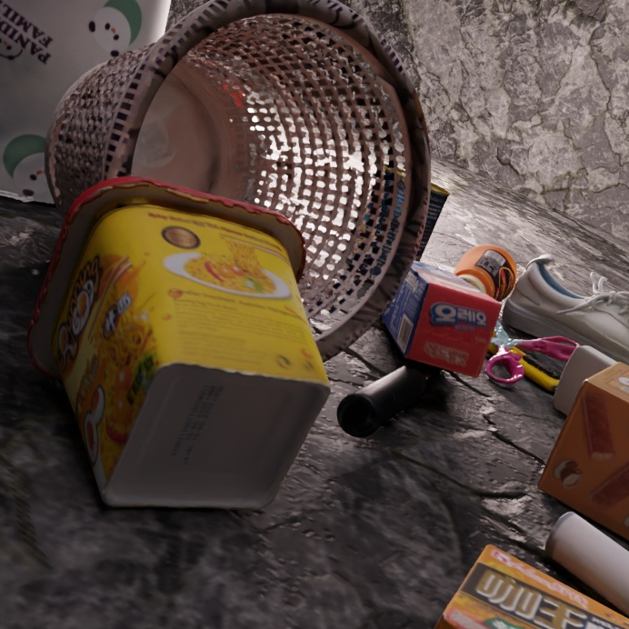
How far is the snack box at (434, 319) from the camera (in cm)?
65.1
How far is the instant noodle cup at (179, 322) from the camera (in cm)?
37.6
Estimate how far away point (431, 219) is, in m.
0.816
